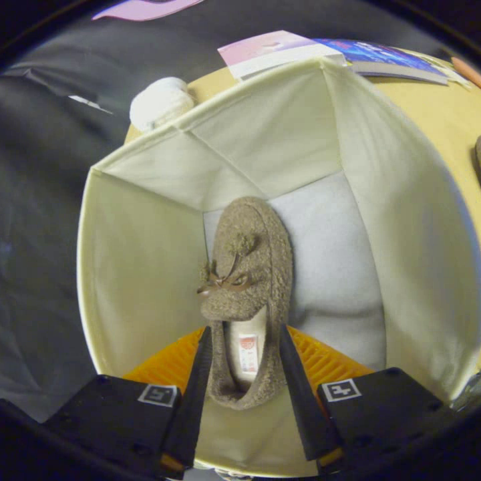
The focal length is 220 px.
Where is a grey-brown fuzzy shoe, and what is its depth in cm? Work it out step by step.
Position in the image: (248, 274)
Endpoints: (203, 300), (287, 306)
Span in the image = sqrt((287 - 203)**2 + (306 - 300)**2) = 84 px
Actual span ~ 6.9 cm
Distance = focal length * actual span / span in the image = 220 * 6.9 / 84 = 18.1 cm
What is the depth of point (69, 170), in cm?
42.0
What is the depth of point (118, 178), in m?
0.15
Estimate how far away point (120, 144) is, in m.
0.57
